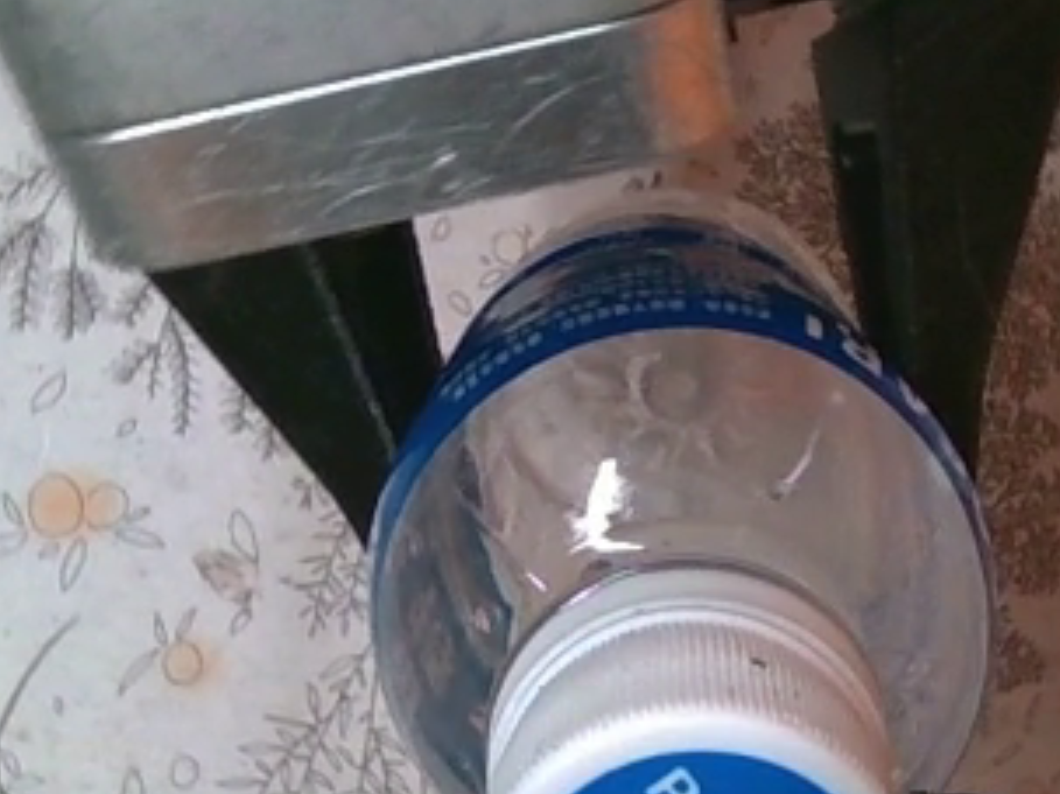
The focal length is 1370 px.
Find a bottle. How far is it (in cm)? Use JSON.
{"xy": [683, 624], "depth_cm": 9.0}
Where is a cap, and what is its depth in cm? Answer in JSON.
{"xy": [694, 774], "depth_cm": 8.4}
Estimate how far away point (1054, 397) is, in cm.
34.0
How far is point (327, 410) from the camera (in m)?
0.149
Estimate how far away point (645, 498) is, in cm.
11.6
